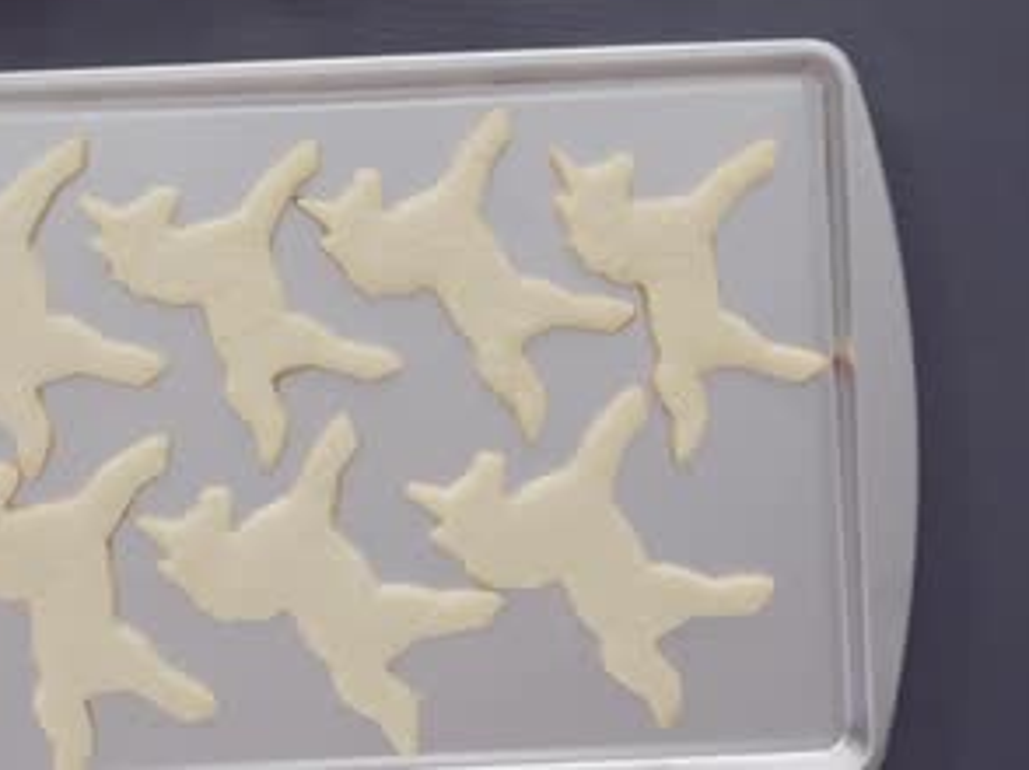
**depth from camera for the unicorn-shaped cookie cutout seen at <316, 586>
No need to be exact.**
That's 0.98 metres.

